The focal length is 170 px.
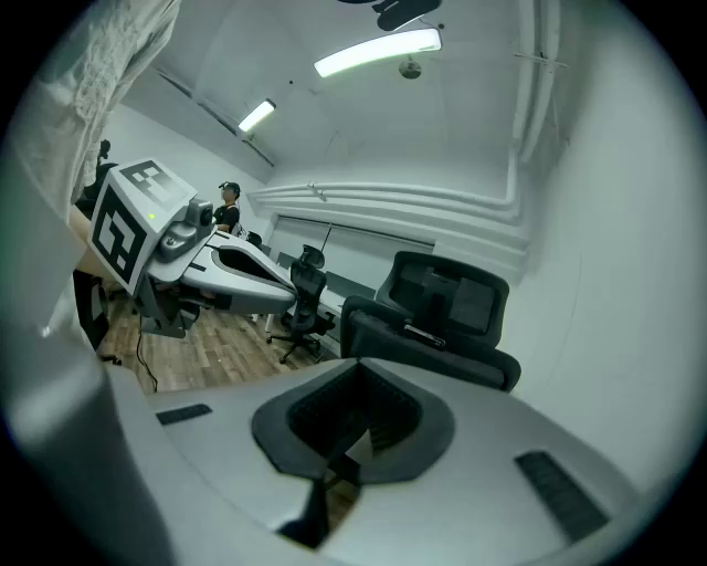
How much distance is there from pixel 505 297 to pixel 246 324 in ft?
7.986

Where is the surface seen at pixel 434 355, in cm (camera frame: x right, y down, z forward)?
(16.5, 15.4, 31.1)

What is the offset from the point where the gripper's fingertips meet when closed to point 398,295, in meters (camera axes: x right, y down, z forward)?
(0.119, -0.016, 0.318)

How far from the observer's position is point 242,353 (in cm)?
140.1

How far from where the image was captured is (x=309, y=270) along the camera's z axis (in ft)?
4.929

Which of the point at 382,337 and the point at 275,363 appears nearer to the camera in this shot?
the point at 382,337

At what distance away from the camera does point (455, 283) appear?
296 mm

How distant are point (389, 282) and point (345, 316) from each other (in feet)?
0.519

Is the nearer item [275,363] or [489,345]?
[489,345]

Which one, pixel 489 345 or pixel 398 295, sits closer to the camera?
pixel 489 345

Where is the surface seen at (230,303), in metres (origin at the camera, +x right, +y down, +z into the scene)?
(-0.107, 0.019, 0.124)

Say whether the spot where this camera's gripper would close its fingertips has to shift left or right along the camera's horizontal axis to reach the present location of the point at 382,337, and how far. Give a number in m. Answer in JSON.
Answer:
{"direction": "right", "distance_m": 0.071}

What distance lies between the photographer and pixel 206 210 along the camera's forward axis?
0.124 metres

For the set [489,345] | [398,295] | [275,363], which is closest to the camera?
[489,345]

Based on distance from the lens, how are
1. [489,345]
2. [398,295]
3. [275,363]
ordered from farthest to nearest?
[275,363]
[398,295]
[489,345]

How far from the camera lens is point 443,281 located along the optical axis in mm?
301

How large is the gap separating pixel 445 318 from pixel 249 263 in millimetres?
334

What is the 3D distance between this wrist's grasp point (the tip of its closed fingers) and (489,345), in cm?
35.6

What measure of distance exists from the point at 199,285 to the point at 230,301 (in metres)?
0.030

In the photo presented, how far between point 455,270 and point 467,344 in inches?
6.07

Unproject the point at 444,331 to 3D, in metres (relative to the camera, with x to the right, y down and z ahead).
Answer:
(0.178, 0.099, 0.301)

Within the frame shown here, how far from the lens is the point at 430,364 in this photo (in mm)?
316

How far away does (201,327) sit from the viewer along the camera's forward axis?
4.623 feet

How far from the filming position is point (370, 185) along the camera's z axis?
58.66 inches

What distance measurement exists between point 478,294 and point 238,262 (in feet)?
1.340

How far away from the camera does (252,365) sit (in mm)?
1311
